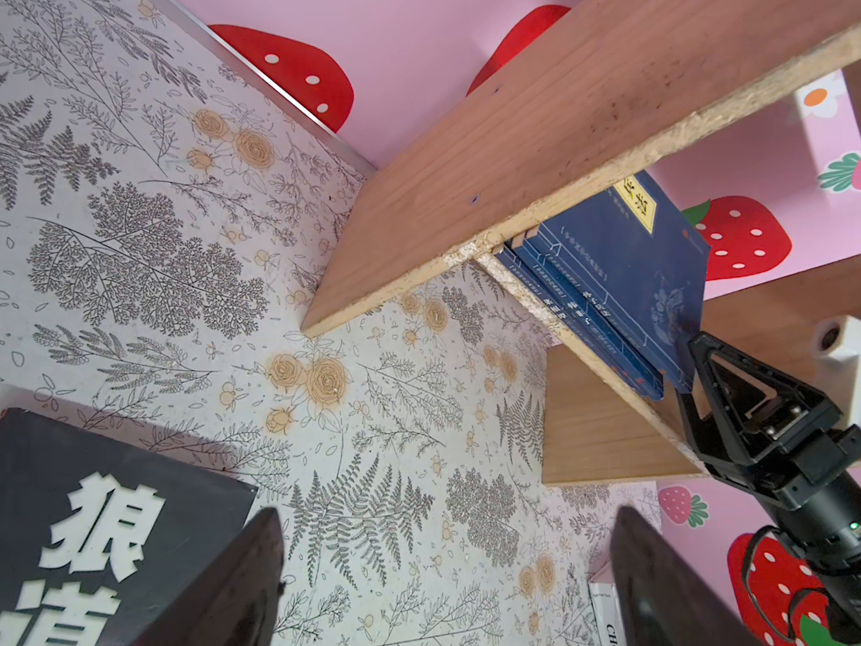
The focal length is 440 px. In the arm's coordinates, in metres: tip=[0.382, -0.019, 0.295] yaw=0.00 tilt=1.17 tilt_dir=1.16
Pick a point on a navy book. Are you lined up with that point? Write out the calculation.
Navy book: pixel (587, 321)
Spot straight below the gripper: (132, 554)
Offset right in the image ≈ 0.176 m
Offset up in the image ≈ 0.123 m
Image right, in the arm's axes = (cos(yaw), sin(yaw)) = (cos(0.00), sin(0.00)) = (1.000, 0.000)
Image up, in the arm's axes = (-sin(yaw), cos(yaw)) = (0.000, 1.000)
Move = offset right × image right + offset up × image up = 0.176 × (1.000, 0.000) + 0.123 × (0.000, 1.000) = (0.176, 0.123) m
Target = tip + move = (0.382, -0.019) + (0.176, 0.123) = (0.558, 0.104) m
Length of the move = √(0.176² + 0.123²) = 0.215 m
Lined up (within 0.02 m)? 0.215 ≥ 0.02, so no
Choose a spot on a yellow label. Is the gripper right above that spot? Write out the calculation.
Yellow label: pixel (643, 213)
Spot straight below the gripper: (132, 554)
Offset right in the image ≈ 0.217 m
Offset up in the image ≈ 0.208 m
Image right, in the arm's axes = (cos(yaw), sin(yaw)) = (cos(0.00), sin(0.00)) = (1.000, 0.000)
Image up, in the arm's axes = (-sin(yaw), cos(yaw)) = (0.000, 1.000)
Move = offset right × image right + offset up × image up = 0.217 × (1.000, 0.000) + 0.208 × (0.000, 1.000) = (0.217, 0.208) m
Target = tip + move = (0.382, -0.019) + (0.217, 0.208) = (0.599, 0.189) m
Length of the move = √(0.217² + 0.208²) = 0.301 m
Lined up (within 0.02 m)? 0.301 ≥ 0.02, so no
